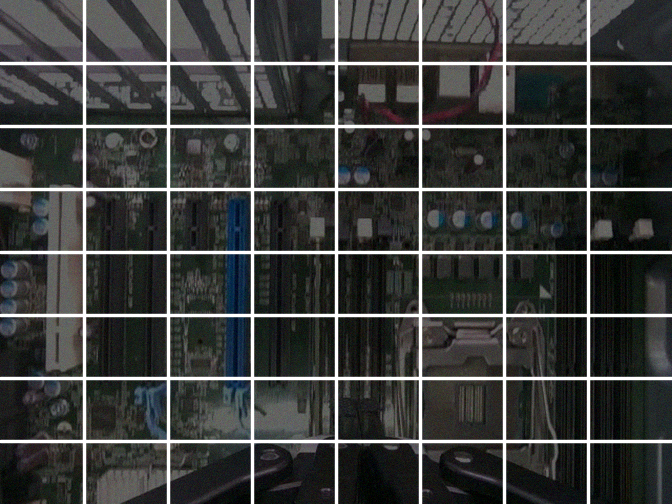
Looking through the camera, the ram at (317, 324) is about 0.207 metres away.
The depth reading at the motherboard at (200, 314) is 0.208 metres.
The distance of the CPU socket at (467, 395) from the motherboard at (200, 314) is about 0.141 metres.
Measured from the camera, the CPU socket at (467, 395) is 0.207 metres away.
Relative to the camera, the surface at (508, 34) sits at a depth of 0.168 metres.
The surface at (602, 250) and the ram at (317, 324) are 0.150 metres apart.
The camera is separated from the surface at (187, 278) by 0.208 metres.
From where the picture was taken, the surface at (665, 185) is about 0.202 metres away.
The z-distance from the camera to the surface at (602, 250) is 0.209 metres.
